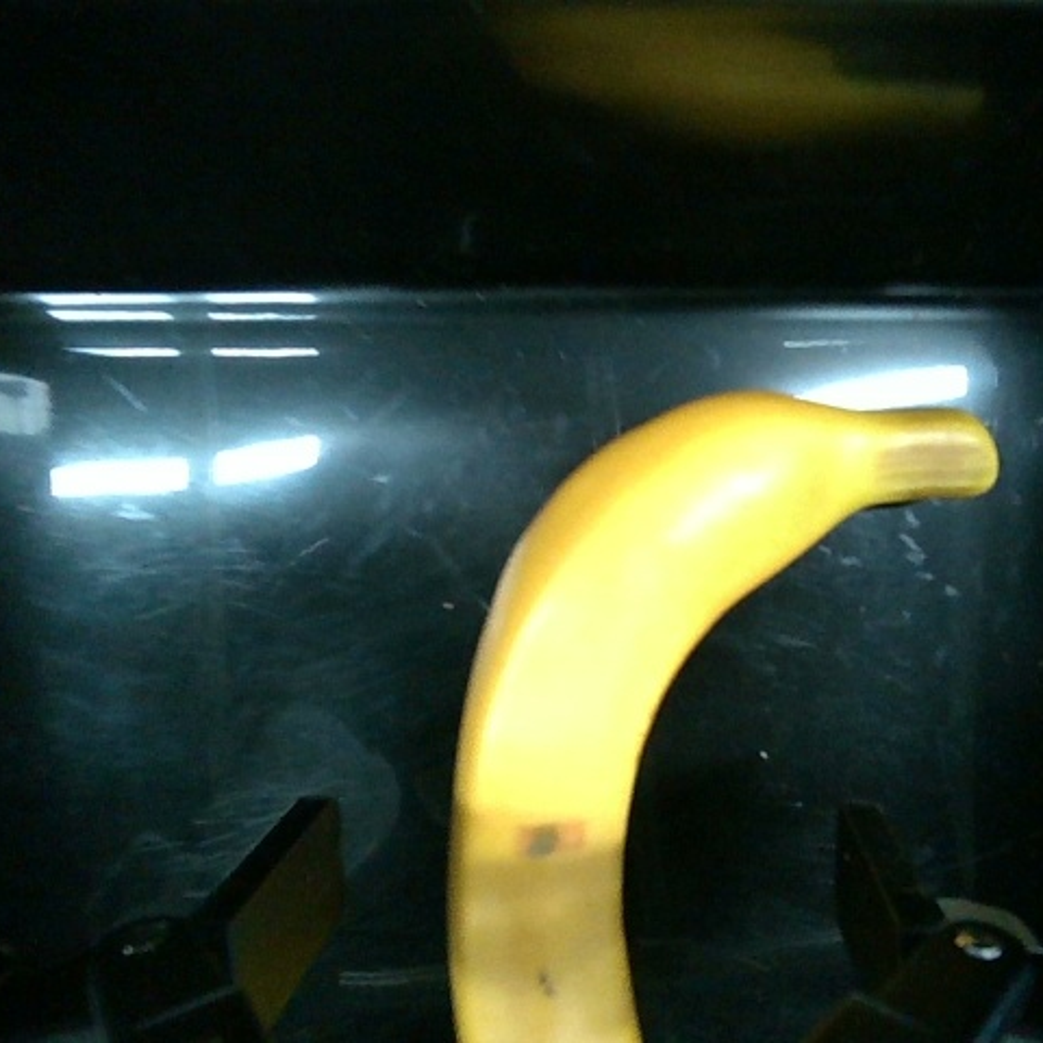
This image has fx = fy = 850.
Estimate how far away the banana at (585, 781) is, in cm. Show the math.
True size ~ 12.4 cm
Edges: (452, 991), (823, 407)
Size in the image = sqrt((823 - 452)**2 + (991 - 407)**2) = 692 px
Distance from the camera = focal length * true size / size in the image = 850 * 12.4 / 692 = 15.2 cm
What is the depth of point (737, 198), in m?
0.14
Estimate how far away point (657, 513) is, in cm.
14.6
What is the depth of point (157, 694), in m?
0.18
